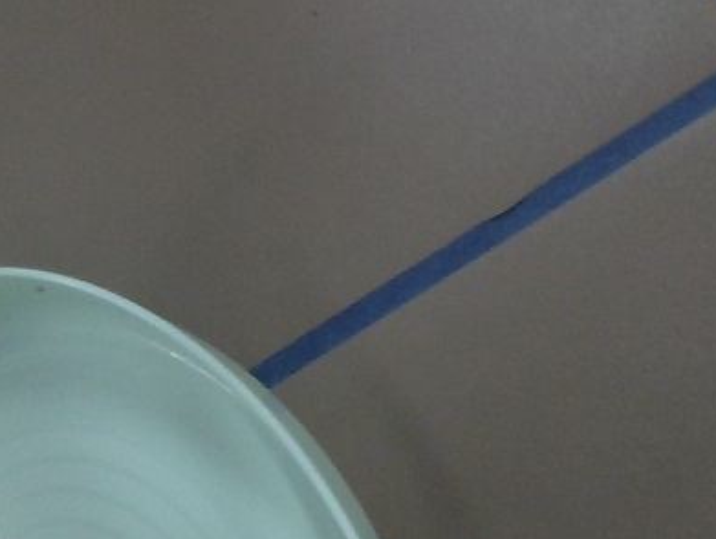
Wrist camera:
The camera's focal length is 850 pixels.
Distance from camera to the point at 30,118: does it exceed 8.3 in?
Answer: Yes
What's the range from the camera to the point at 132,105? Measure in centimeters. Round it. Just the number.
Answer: 33
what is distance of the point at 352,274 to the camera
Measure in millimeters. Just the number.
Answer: 283
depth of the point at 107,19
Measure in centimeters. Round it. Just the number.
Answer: 34
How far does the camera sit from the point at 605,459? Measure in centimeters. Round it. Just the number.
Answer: 25
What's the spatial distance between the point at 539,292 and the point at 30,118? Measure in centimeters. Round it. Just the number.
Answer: 21
